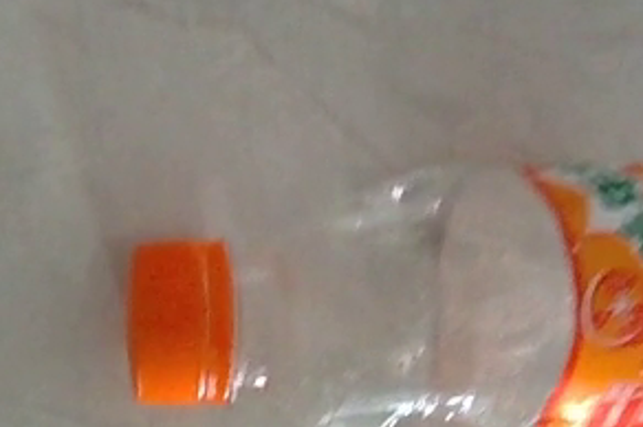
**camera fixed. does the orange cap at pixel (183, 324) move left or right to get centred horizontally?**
Right

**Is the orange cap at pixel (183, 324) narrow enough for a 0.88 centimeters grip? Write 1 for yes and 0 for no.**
0

